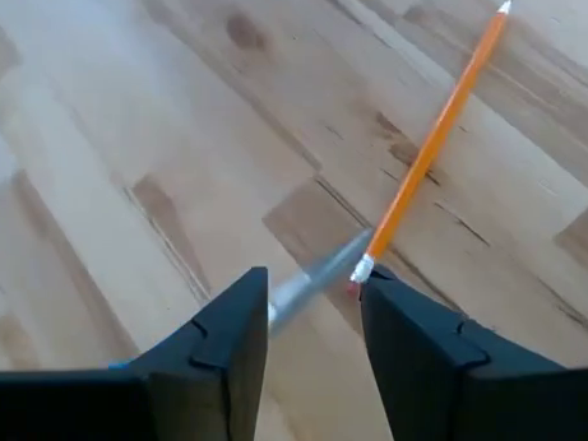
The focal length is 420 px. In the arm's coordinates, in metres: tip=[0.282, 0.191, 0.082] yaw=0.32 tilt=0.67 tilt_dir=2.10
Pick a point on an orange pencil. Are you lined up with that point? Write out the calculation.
Orange pencil: at (389, 223)
Spot straight below the gripper: (335, 310)
Gap right in the picture ≈ 0.027 m
Gap up in the picture ≈ 0.041 m
Picture right, in the arm's axes = (cos(yaw), sin(yaw)) = (cos(0.32), sin(0.32)) = (0.949, 0.315)
Picture up, in the arm's axes = (-sin(yaw), cos(yaw)) = (-0.315, 0.949)
Move = gap right × picture right + gap up × picture up = 0.027 × (0.949, 0.315) + 0.041 × (-0.315, 0.949) = (0.013, 0.047) m
Goal = tip + move = (0.282, 0.191) + (0.013, 0.047) = (0.295, 0.238) m
Distance to move = √(0.013² + 0.047²) = 0.049 m
Lined up (within 0.02 m)? 0.049 ≥ 0.02, so no
